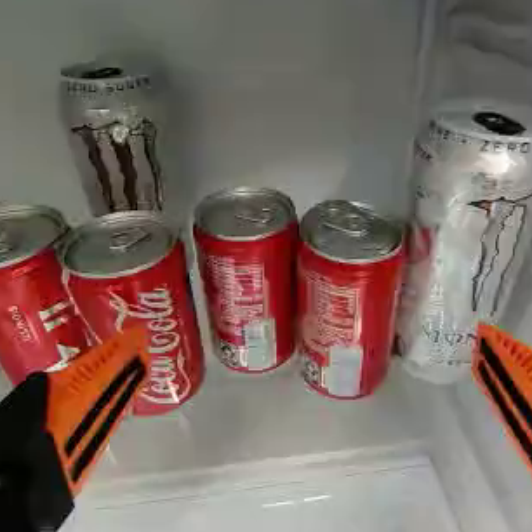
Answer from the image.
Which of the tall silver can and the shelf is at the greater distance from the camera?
the shelf
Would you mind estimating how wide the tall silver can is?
5.4 centimeters
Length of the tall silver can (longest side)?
14.8 centimeters
